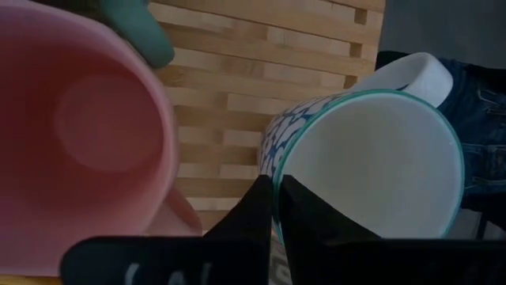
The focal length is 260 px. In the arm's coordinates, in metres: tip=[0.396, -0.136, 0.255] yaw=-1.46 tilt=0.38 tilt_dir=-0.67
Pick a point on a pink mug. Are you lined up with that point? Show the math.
Pink mug: pixel (90, 155)
Spot straight below the gripper: (235, 160)
Error right in the image: about -0.098 m
Error up in the image: about 0.008 m
Image right, in the arm's axes = (cos(yaw), sin(yaw)) = (cos(-1.46), sin(-1.46)) = (0.111, -0.994)
Image up, in the arm's axes = (-sin(yaw), cos(yaw)) = (0.994, 0.111)
Move = error right * image right + error up * image up = -0.098 * (0.111, -0.994) + 0.008 * (0.994, 0.111) = (-0.003, 0.098) m
Goal = tip + move = (0.396, -0.136) + (-0.003, 0.098) = (0.393, -0.038) m
Distance to move = sqrt((-0.003)^2 + 0.098^2) = 0.098 m
Lined up (within 0.02 m)? 0.098 >= 0.02, so no
